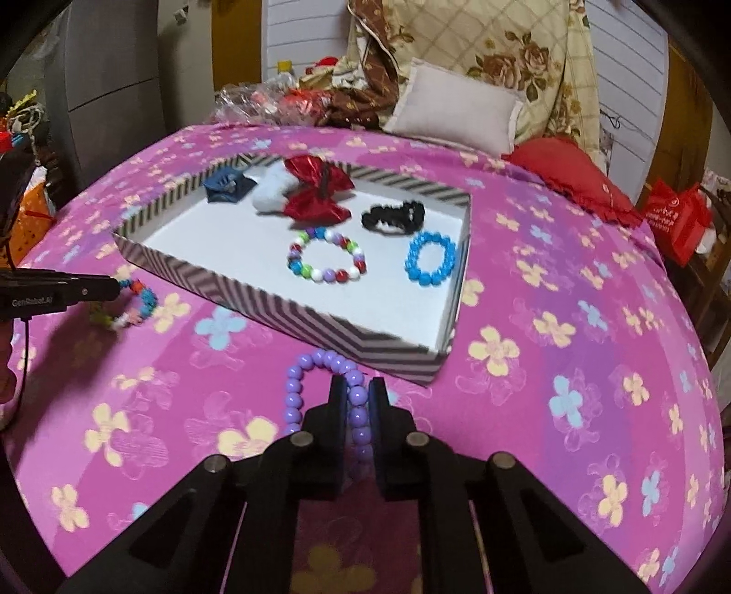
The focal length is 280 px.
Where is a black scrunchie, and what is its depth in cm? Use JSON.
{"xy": [393, 217], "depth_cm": 25.0}
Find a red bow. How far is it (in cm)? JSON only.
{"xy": [317, 194], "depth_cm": 26.0}
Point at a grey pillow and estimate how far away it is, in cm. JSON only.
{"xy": [457, 110], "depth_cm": 65.2}
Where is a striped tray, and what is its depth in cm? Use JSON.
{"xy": [320, 320], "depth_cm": 14.8}
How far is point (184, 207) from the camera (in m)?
0.29
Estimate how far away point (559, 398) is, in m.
0.15
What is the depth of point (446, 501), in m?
0.05
